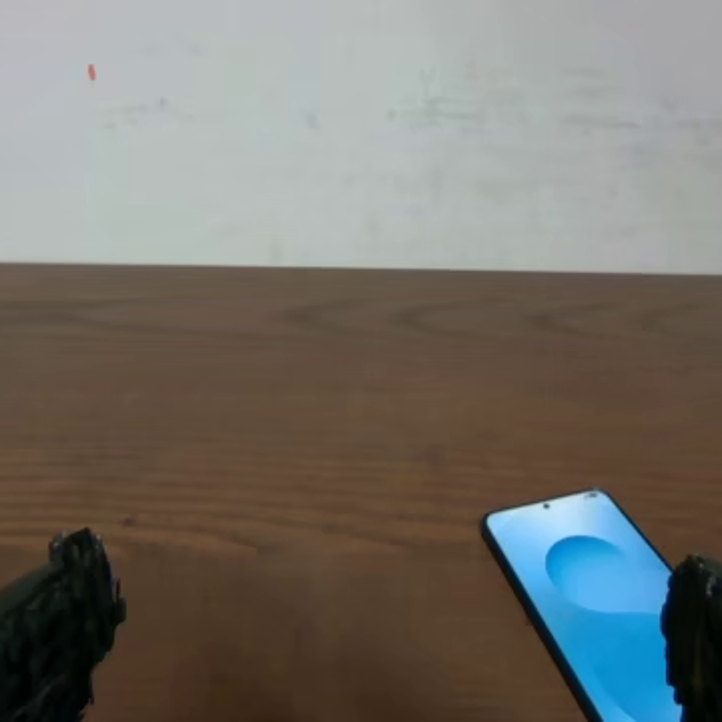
what's the side-to-side gap from the fingers to the phone at [596, 600]
Report lengths in centimetres.
Answer:
right by 9.4
How far must the jaws travel forward to reach the level of the phone at [596, 600]? Report lengths in centimetres. Digits only.
Answer:
14.5
In the wrist cam, what up/down offset separates the end effector's pointing axis from the phone at [596, 600]? Report lengths in centimetres.
Answer:
down by 15.4
